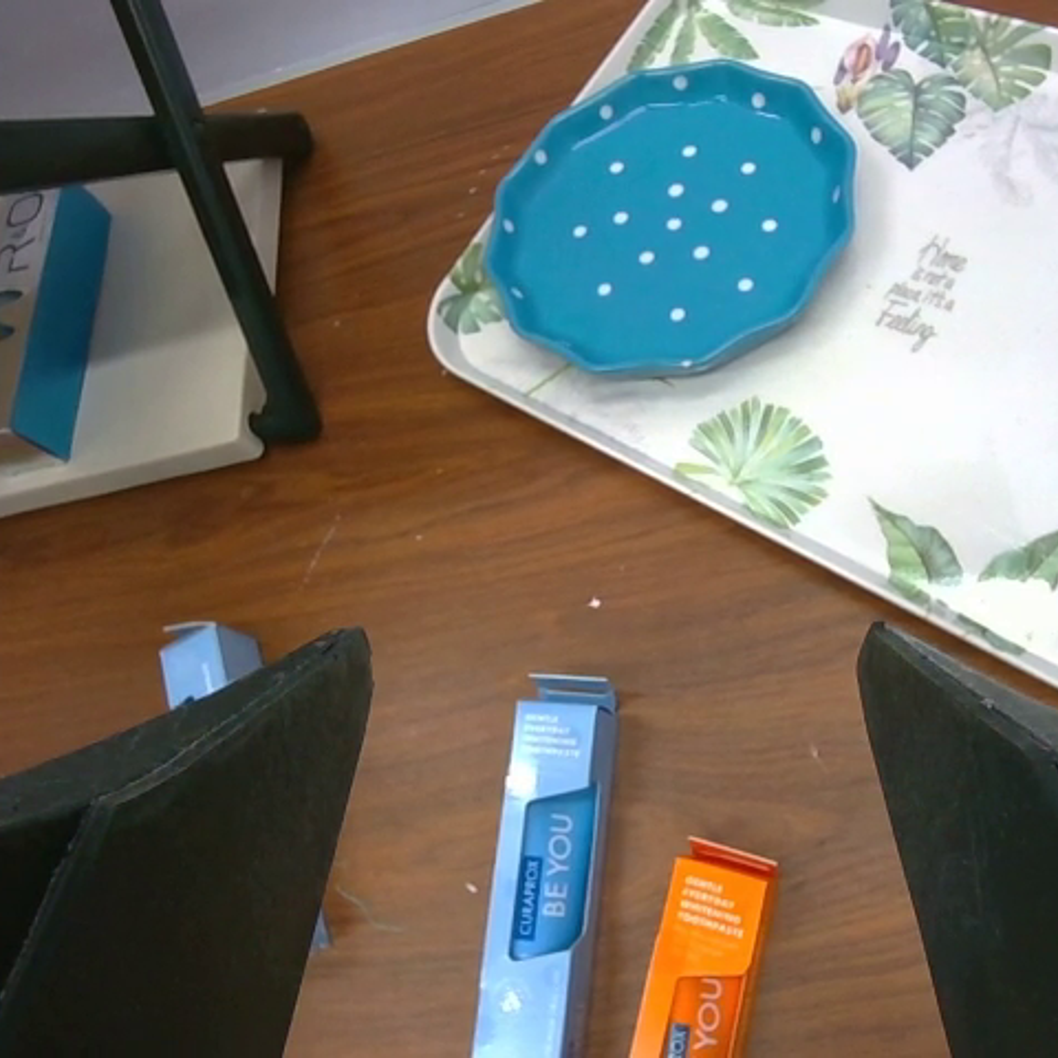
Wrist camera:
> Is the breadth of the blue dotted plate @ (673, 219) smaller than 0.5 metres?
yes
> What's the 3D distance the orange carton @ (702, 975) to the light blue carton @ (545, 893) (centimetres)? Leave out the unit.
7.0
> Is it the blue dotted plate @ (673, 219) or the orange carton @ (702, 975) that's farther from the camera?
blue dotted plate
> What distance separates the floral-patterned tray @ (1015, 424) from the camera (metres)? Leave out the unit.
0.387
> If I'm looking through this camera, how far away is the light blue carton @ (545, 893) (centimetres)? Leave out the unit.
35.1
